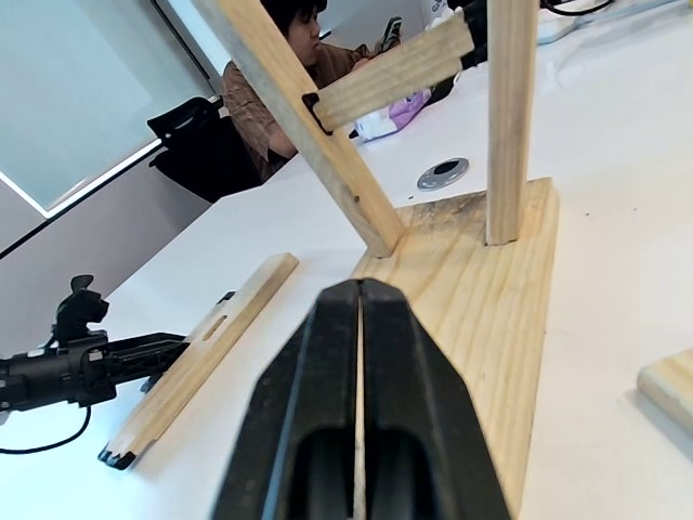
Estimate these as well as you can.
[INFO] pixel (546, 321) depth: 6.9 in
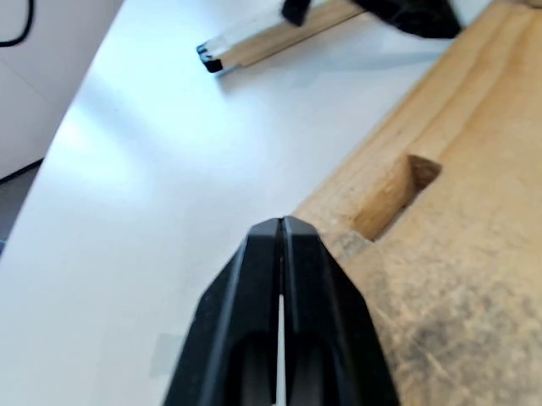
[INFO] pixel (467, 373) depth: 2.9 in
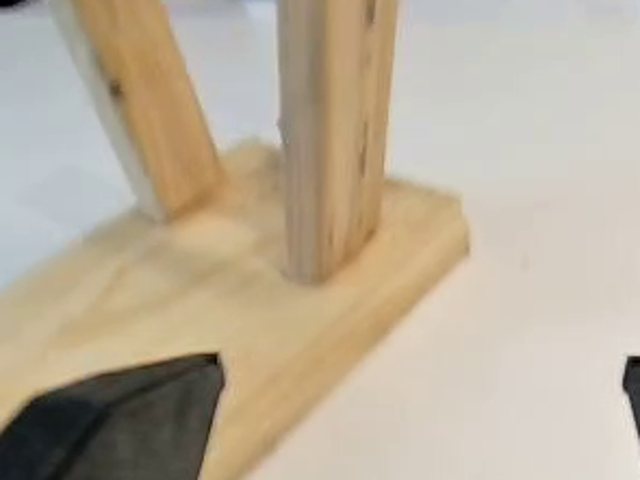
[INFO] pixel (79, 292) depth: 10.6 in
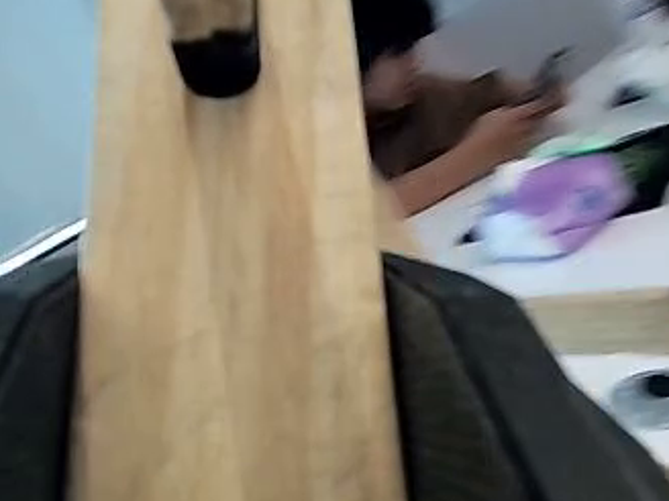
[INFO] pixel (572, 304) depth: 10.5 in
